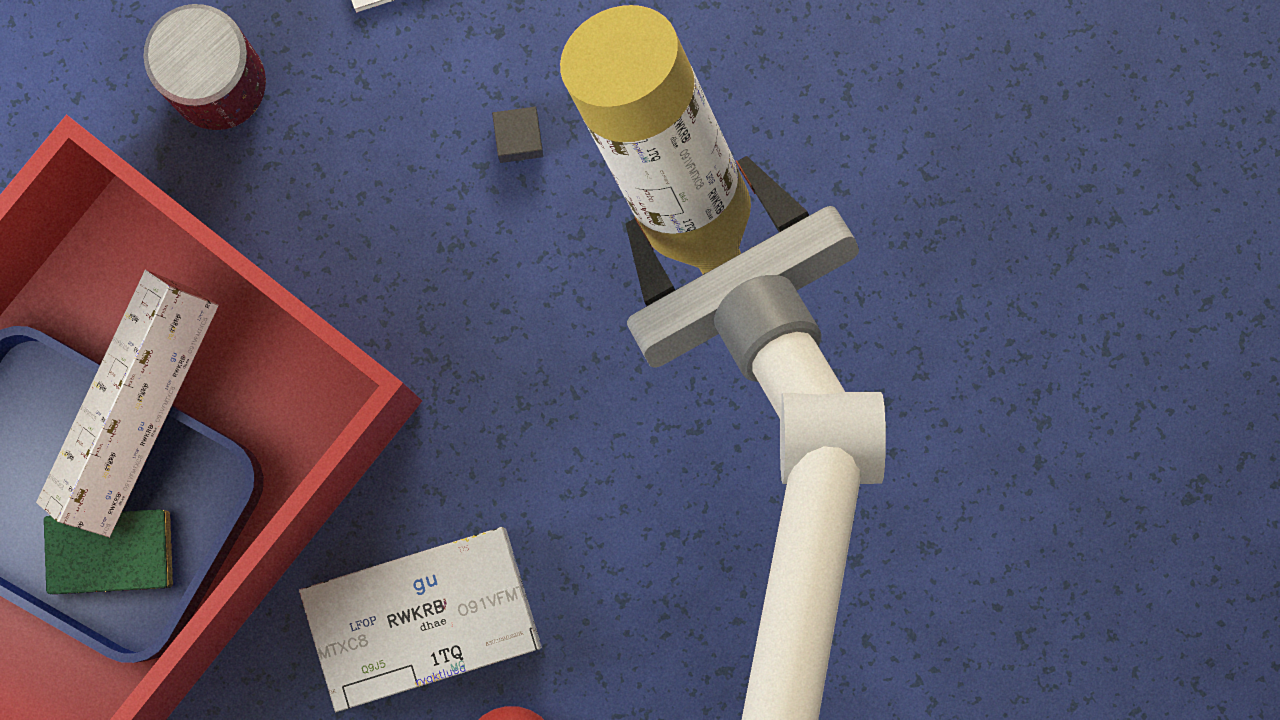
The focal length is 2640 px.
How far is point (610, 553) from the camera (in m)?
1.98
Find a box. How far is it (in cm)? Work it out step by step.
Pixel: (127, 404)
Opposite edges: (70, 525), (183, 284)
Size in pixels = √((183 - 70)² + (525 - 284)²) = 266 px
True size ≈ 19.1 cm
Distance from the camera = focal length × true size / size in pixels = 2640 × 19.1 / 266 = 189.6 cm
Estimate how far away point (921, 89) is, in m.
2.01
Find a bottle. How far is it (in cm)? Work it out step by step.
Pixel: (657, 134)
Opposite edges: (608, 164), (712, 113)
Size in pixels = √((712 - 608)² + (164 - 113)²) = 116 px
True size ≈ 7.4 cm
Distance from the camera = focal length × true size / size in pixels = 2640 × 7.4 / 116 = 168.4 cm
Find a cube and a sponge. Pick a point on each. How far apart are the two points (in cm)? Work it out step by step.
Cube: at (517, 134), depth ≈ 197.1 cm
Sponge: at (110, 557), depth ≈ 194.1 cm
Offset across the image ≈ 43.2 cm
Depth offset = 197.1 - 194.1 = 3.0 cm
Straight-line distance = √(offset across the image² + depth offset²) = √(43.2² + 3.0²) = 43.3 cm
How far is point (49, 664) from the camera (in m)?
1.97
